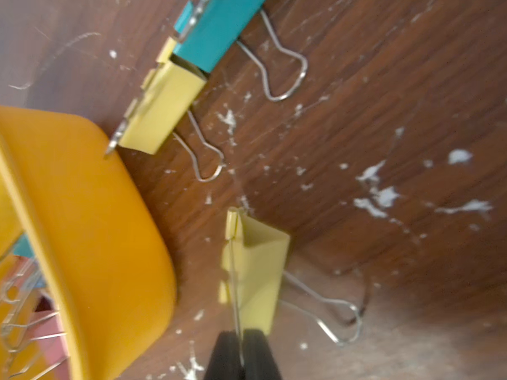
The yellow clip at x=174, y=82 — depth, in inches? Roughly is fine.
The depth is 5 in.

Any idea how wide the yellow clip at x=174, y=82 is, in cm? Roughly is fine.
Best guess: 2 cm.

